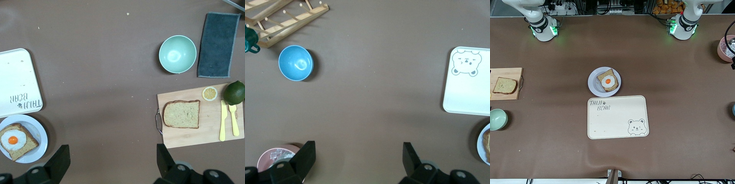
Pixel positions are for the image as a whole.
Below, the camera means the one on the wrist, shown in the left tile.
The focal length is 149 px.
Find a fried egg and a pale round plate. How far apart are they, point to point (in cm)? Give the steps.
Fried egg: pixel (14, 141), depth ≈ 60.6 cm
Pale round plate: pixel (40, 134), depth ≈ 62.8 cm
Offset in the image plane ≈ 9.5 cm
Depth offset = 62.8 - 60.6 = 2.2 cm
Distance = sqrt(offset in the image plane^2 + depth offset^2) = sqrt(9.5^2 + 2.2^2) = 9.8 cm
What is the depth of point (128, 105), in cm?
61.6
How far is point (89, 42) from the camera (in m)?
0.585
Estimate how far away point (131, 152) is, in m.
0.646
